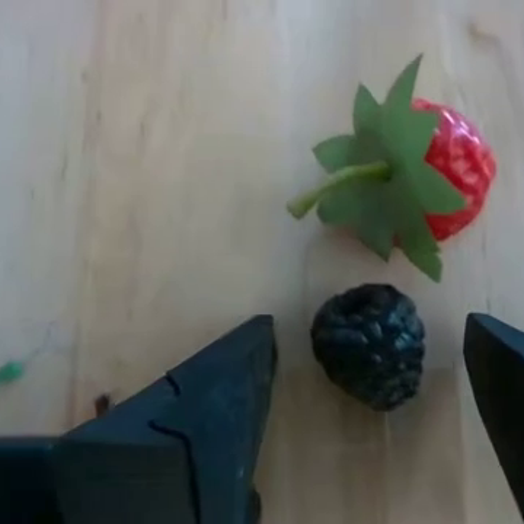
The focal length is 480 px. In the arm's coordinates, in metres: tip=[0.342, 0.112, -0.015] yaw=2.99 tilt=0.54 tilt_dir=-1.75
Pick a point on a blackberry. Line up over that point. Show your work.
Blackberry: at (370, 345)
Going straight down, the gripper lands at: (378, 343)
Offset right in the picture ~ -0.003 m
Offset up in the picture ~ 0.000 m
Picture right, in the arm's axes = (cos(yaw), sin(yaw)) = (cos(2.99), sin(2.99)) = (-0.989, 0.151)
Picture up, in the arm's axes = (-sin(yaw), cos(yaw)) = (-0.151, -0.989)
Move = offset right * picture right + offset up * picture up = -0.003 * (-0.989, 0.151) + 0.000 * (-0.151, -0.989) = (0.003, 0.000) m
Goal = tip + move = (0.342, 0.112) + (0.003, 0.000) = (0.345, 0.112) m
Distance to move = sqrt(0.003**2 + 0.000**2) = 0.003 m
Lined up already (within 0.02 m)? 0.003 < 0.02, so yes
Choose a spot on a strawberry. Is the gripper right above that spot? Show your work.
Strawberry: at (443, 165)
Going straight down, the gripper lands at: (378, 343)
Offset right in the picture ~ 0.009 m
Offset up in the picture ~ 0.032 m
Picture right, in the arm's axes = (cos(yaw), sin(yaw)) = (cos(2.99), sin(2.99)) = (-0.989, 0.151)
Picture up, in the arm's axes = (-sin(yaw), cos(yaw)) = (-0.151, -0.989)
Move = offset right * picture right + offset up * picture up = 0.009 * (-0.989, 0.151) + 0.032 * (-0.151, -0.989) = (-0.014, -0.030) m
Goal = tip + move = (0.342, 0.112) + (-0.014, -0.030) = (0.328, 0.082) m
Distance to move = sqrt((-0.014)**2 + (-0.030)**2) = 0.033 m
Lined up (within 0.02 m)? 0.033 >= 0.02, so no
